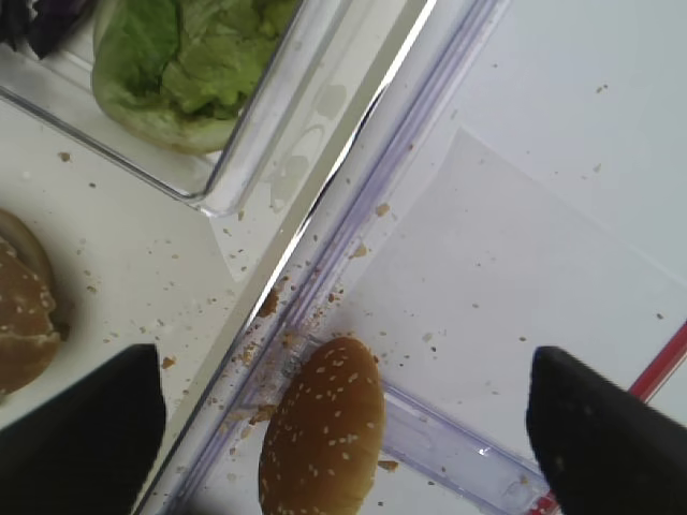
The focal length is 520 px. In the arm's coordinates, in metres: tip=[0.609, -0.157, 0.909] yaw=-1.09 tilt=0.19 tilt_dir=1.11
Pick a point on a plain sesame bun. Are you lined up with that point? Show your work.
Plain sesame bun: pixel (325, 431)
Where the gripper would land: (375, 247)
Offset right in the image ≈ -0.014 m
Offset up in the image ≈ -0.055 m
Image right, in the arm's axes = (cos(yaw), sin(yaw)) = (cos(-1.09), sin(-1.09)) = (0.462, -0.887)
Image up, in the arm's axes = (-sin(yaw), cos(yaw)) = (0.887, 0.462)
Move = offset right × image right + offset up × image up = -0.014 × (0.462, -0.887) + (-0.055) × (0.887, 0.462) = (-0.055, -0.013) m
New position = tip + move = (0.609, -0.157) + (-0.055, -0.013) = (0.554, -0.170) m
Distance to move = √((-0.055)² + (-0.013)²) = 0.057 m
Lined up (within 0.02 m)? 0.057 ≥ 0.02, so no
